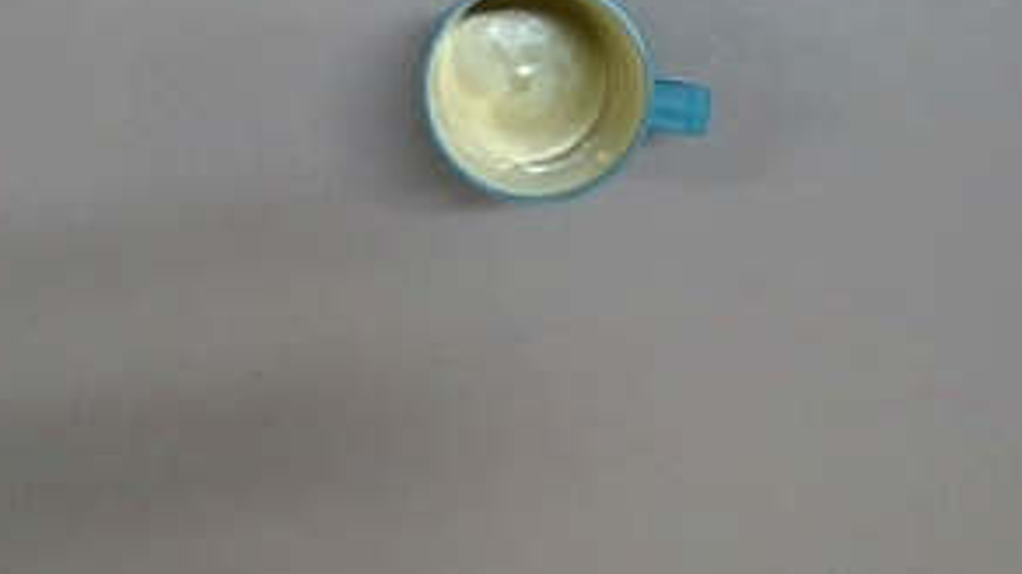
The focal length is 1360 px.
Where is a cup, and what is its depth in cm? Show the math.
Pixel: (540, 92)
Edges: (434, 138), (637, 36)
Size in the image = sqrt((637 - 434)^2 + (138 - 36)^2) = 227 px
Actual size ≈ 9.2 cm
Distance from the camera = focal length * actual size / size in the image = 1360 * 9.2 / 227 = 55.1 cm
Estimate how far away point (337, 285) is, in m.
0.579
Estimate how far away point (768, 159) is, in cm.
57.8
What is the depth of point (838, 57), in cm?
57.5
